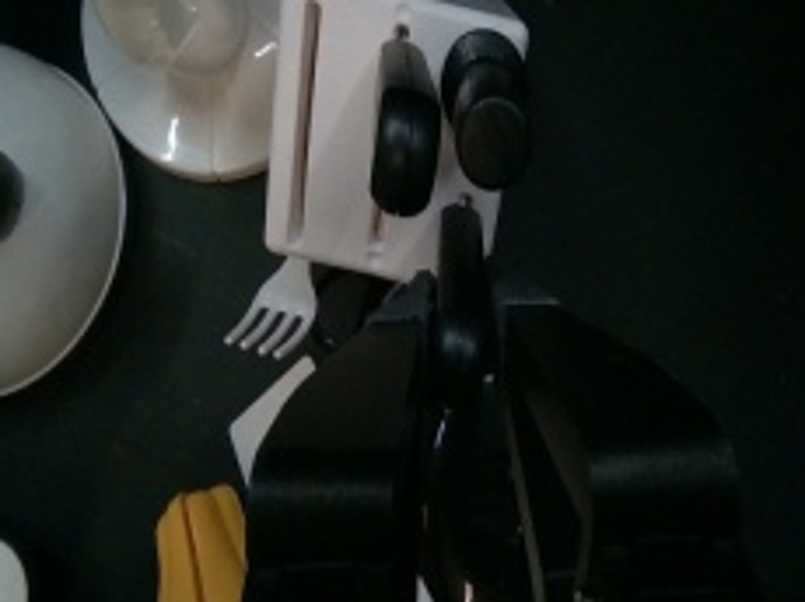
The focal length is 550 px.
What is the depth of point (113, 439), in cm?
25.1
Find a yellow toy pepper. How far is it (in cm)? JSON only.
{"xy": [197, 575], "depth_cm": 20.8}
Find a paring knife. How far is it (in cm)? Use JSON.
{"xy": [453, 302], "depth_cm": 12.0}
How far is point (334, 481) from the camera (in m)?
0.071
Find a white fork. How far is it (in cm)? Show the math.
Pixel: (281, 316)
Endpoints: (255, 295), (306, 332)
Apparent size = √((306 - 255)² + (332 - 295)²) = 63 px
True size ≈ 2.0 cm
Depth = focal length × true size / apparent size = 550 × 2.0 / 63 = 17.5 cm
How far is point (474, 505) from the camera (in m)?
0.243
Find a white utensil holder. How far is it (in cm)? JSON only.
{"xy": [180, 127], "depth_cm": 25.9}
